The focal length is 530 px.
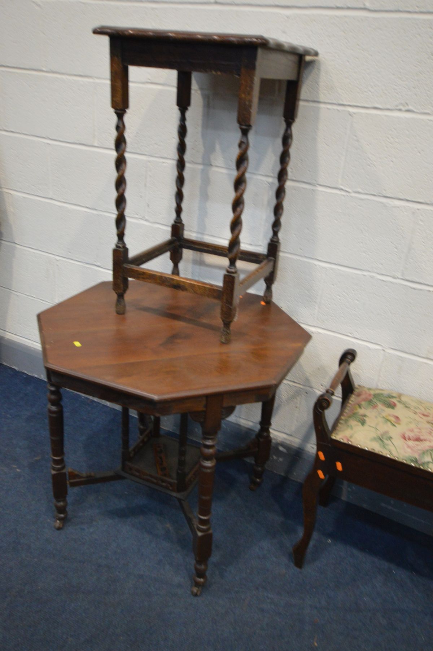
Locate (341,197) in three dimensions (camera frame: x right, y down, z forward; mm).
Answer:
(398, -408, 1701)

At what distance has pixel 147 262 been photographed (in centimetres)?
201

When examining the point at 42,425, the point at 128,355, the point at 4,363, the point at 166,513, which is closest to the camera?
the point at 128,355

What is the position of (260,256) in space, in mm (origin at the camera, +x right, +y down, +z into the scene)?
(147, -230, 1790)

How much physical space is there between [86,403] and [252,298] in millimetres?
1029

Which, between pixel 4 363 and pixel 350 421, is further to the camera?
pixel 4 363

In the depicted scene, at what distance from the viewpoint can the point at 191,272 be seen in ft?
6.69

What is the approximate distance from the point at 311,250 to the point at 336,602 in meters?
1.11

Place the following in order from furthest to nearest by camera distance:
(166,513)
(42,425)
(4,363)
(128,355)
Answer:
(4,363) > (42,425) > (166,513) > (128,355)

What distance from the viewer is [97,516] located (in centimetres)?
183

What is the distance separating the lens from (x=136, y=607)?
1531 mm

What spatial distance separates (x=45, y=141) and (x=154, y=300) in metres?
0.91

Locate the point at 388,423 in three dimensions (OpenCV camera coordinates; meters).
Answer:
(0.50, 0.29, 1.55)

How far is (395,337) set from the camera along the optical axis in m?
1.76

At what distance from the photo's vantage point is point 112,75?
1.41 metres

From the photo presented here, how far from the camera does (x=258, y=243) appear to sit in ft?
6.18

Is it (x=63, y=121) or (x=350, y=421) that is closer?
(x=350, y=421)

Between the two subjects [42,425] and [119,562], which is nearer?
[119,562]

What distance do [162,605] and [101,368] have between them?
0.73 meters

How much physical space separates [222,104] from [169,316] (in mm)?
736

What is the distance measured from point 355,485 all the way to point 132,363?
1067 millimetres

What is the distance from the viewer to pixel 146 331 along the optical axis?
157cm

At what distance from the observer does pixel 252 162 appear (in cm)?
180
